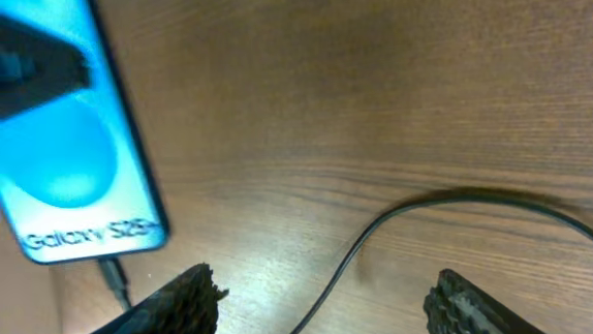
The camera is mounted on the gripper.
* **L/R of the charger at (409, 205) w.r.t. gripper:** right
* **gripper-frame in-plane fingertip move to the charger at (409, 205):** right: 2.2 inches, down: 2.0 inches
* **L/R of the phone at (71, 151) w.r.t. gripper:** left
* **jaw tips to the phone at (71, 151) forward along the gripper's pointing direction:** 2.5 inches
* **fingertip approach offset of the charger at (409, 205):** 4.8 inches
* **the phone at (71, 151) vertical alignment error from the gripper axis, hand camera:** up: 0.5 inches
